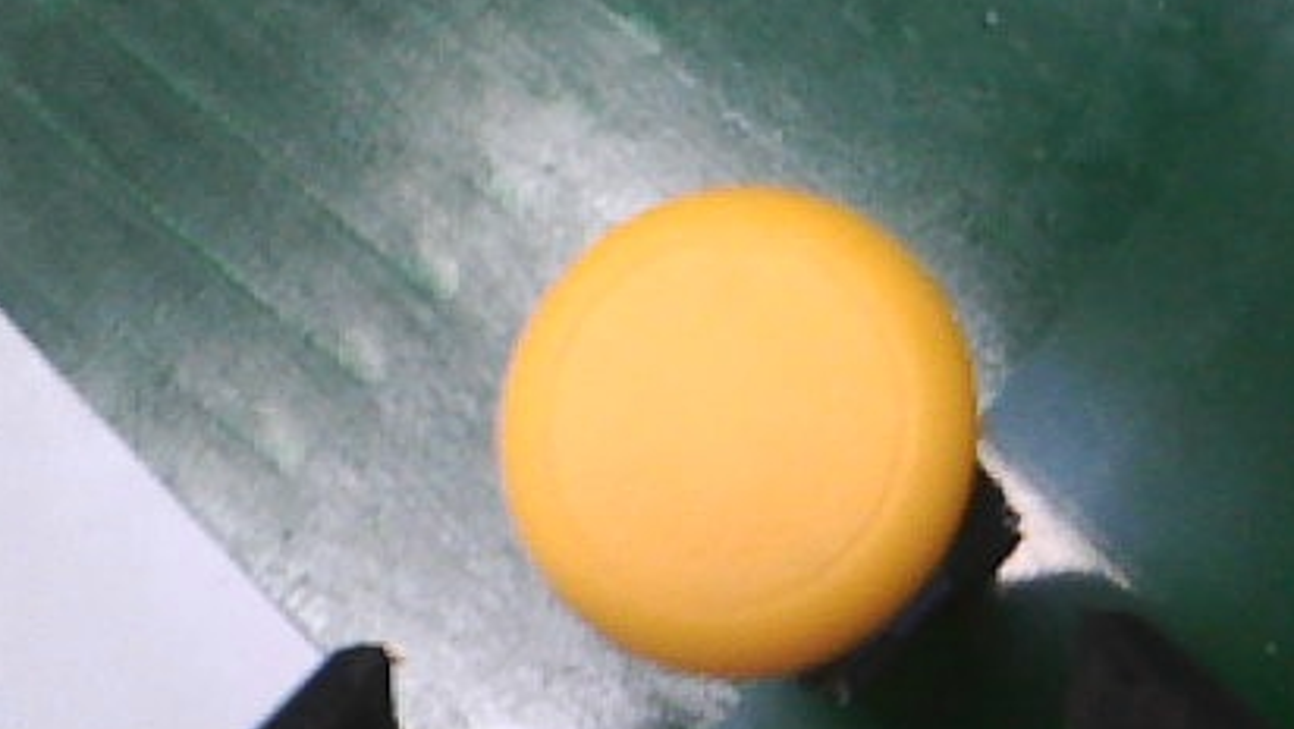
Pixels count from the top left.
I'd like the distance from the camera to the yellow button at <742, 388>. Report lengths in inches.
Its depth is about 4.9 inches.
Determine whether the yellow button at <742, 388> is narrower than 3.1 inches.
yep
